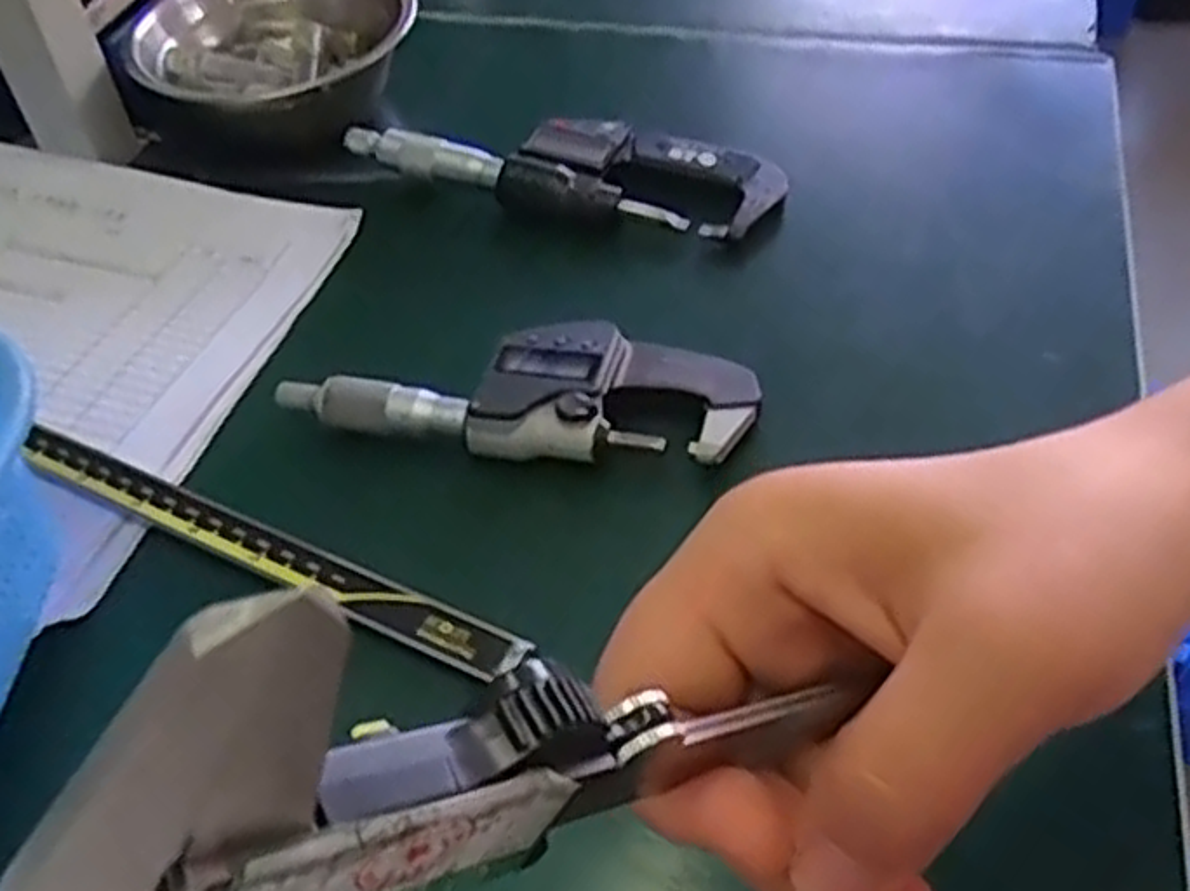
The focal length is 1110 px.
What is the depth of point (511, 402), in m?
0.367
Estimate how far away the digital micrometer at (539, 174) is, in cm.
46.2
